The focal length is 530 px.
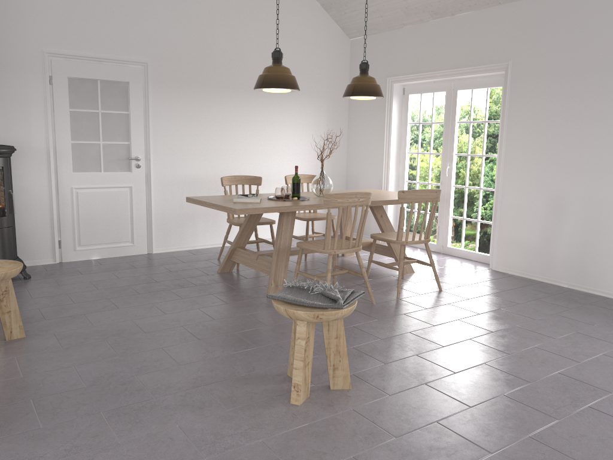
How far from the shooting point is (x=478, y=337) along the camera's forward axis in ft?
11.6

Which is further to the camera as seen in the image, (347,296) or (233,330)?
(233,330)

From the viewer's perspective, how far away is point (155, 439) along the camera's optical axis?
226cm

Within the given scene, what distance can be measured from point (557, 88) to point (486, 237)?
172cm

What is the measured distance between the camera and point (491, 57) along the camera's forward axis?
5350mm

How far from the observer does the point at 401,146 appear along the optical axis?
22.2 feet

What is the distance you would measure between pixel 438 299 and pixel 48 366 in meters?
2.92

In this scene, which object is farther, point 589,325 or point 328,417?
point 589,325

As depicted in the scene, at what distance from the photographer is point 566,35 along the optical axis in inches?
186

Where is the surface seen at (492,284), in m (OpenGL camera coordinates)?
(1.73, -0.50, -4.93)

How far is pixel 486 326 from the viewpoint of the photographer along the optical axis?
12.4 ft

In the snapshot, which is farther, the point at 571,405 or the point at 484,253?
the point at 484,253

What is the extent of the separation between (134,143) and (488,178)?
3823 millimetres

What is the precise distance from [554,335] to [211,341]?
7.56 feet

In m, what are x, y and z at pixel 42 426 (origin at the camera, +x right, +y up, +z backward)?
(-1.17, -0.87, -2.34)

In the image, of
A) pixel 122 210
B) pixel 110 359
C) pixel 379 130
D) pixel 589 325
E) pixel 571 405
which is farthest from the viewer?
pixel 379 130

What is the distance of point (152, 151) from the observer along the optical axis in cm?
580

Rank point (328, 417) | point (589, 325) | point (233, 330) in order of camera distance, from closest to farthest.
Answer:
point (328, 417) → point (233, 330) → point (589, 325)

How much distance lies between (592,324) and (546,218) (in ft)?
4.59

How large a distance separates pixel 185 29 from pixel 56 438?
4713 millimetres

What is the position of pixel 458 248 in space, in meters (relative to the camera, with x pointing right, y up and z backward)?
(1.75, -0.22, -6.11)

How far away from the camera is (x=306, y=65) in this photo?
6761 millimetres

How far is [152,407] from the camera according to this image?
99.4 inches
